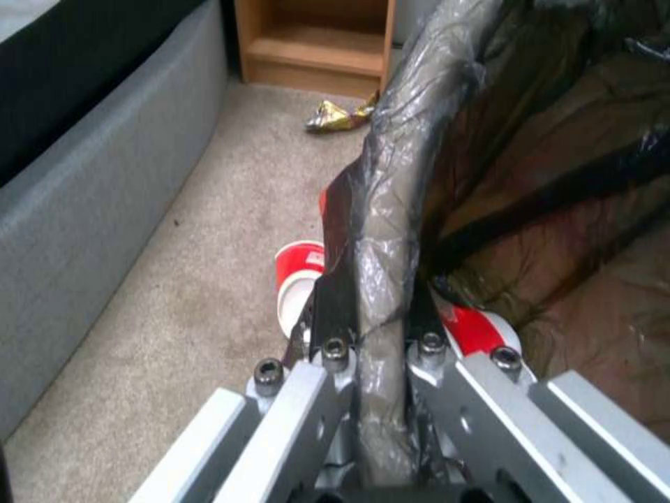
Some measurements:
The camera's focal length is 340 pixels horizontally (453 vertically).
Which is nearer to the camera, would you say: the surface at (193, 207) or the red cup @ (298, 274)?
The red cup @ (298, 274) is in front.
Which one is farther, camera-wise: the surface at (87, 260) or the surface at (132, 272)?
That's the surface at (132, 272).
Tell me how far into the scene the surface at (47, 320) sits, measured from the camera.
The camera is 42.7 centimetres from the surface at (47, 320).
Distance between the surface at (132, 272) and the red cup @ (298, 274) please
29.9 centimetres or so.
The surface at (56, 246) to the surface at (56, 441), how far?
It comes to 18.0 centimetres.
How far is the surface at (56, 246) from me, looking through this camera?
About 41.8 centimetres.
